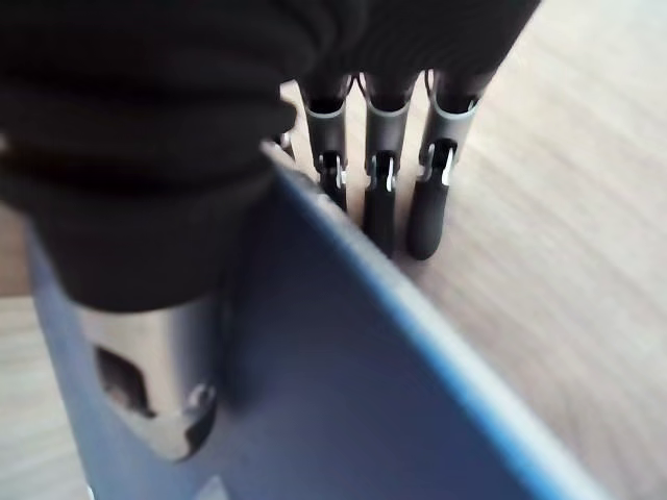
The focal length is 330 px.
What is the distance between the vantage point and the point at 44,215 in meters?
0.067

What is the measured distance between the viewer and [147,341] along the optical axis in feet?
0.291

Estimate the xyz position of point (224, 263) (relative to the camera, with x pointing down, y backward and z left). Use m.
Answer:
(-0.001, -0.088, 0.025)

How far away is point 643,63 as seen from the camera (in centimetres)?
30.6

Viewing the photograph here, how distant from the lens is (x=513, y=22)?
3.60 inches

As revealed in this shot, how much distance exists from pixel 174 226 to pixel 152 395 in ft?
0.185

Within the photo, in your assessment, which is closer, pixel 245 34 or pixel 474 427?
pixel 245 34

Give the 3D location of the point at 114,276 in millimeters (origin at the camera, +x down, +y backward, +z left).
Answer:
(2, -76, 47)

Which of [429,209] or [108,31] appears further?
[429,209]

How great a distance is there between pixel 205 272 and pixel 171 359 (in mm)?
30

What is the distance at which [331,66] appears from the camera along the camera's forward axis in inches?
3.69

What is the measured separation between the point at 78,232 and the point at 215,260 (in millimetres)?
29

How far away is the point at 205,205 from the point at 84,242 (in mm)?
26

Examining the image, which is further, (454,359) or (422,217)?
(422,217)

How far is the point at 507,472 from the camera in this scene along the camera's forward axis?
0.288 ft

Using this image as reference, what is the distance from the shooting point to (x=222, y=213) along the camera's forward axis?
78 millimetres

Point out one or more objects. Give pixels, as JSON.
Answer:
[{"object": "blue folder", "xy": [344, 385]}]

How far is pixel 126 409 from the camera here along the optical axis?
100mm
